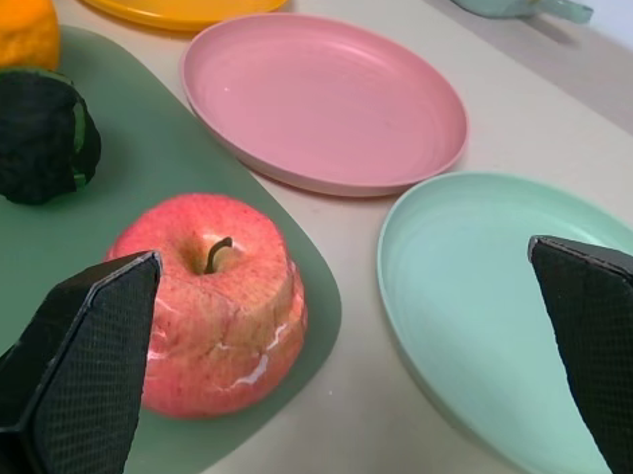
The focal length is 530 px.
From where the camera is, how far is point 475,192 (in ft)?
1.04

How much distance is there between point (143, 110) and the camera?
0.31m

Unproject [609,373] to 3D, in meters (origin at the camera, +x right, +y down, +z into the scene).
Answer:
(0.043, 0.020, 0.080)

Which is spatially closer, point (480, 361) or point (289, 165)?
point (480, 361)

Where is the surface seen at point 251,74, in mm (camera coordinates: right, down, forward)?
(-44, -111, 360)

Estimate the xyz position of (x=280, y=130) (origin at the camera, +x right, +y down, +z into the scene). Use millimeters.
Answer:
(-22, -65, 323)

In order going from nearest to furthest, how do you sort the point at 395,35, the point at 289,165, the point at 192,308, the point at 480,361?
the point at 192,308, the point at 480,361, the point at 289,165, the point at 395,35

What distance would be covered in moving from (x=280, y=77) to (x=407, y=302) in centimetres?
19.5

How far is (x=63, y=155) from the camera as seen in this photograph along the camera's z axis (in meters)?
0.22

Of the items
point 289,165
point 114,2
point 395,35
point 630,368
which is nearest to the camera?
point 630,368

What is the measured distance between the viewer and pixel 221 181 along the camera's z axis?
28.3 cm

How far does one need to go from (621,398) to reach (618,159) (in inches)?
15.53

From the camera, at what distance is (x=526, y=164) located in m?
0.37

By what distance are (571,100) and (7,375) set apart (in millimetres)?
498

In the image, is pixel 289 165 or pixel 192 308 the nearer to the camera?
pixel 192 308

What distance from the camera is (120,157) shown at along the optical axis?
27.6 cm

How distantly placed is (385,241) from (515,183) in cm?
11.9

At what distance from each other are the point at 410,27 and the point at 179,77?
0.853ft

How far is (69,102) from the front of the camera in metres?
0.21

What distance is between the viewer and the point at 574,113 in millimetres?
449

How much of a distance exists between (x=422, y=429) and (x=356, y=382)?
3.2 centimetres

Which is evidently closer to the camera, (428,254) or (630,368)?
(630,368)

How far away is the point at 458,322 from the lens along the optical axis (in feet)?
0.84
